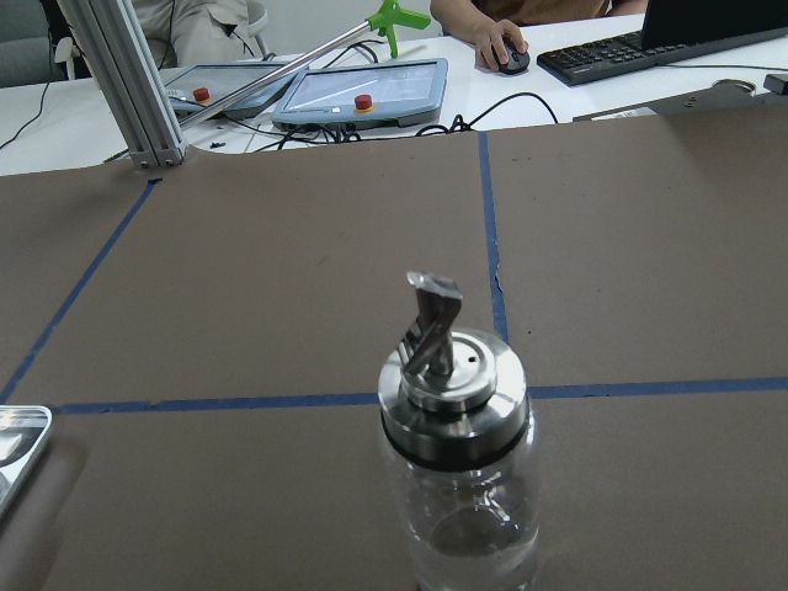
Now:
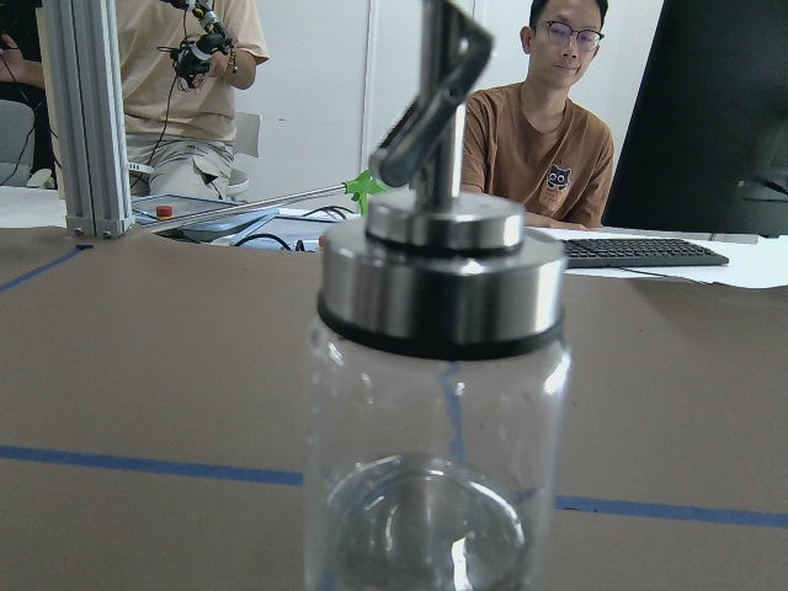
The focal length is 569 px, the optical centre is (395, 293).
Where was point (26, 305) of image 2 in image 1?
[135, 260]
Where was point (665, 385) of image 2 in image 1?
[683, 255]
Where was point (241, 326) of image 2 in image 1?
[311, 251]
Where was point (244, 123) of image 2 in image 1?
out of view
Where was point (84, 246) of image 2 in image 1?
[154, 181]
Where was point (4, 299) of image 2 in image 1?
[116, 256]
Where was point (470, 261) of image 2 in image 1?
[465, 421]
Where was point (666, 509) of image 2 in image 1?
[665, 385]
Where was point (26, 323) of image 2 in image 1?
[143, 279]
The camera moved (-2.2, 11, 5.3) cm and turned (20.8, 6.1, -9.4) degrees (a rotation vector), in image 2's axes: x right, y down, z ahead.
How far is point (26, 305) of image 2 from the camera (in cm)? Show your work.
In image 1: (135, 260)
Lens distortion: small
With the camera's turn undone = (135, 260) rotated by (-20.8, -6.1, 9.4) degrees = (39, 423)
Parallax in y = 423 - 305 = 118 px
Pixels from centre = 423 - 293 = 130 px
Depth = (focal length × move down - pixels from centre × move ahead) / parallax = (569 × 11 - 130 × 5.3) / 118 = (6259 - 689) / 118 = 5570 / 118 = 47.2 cm
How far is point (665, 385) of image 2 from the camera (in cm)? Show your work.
In image 1: (683, 255)
Lens distortion: small
With the camera's turn undone = (683, 255) rotated by (-20.8, -6.1, 9.4) degrees = (609, 507)
Parallax in y = 507 - 385 = 122 px
Pixels from centre = 507 - 293 = 214 px
Depth = (focal length × move down - pixels from centre × move ahead) / parallax = (569 × 11 - 214 × 5.3) / 122 = (6259 - 1134.2) / 122 = 5124.8 / 122 = 42.0 cm
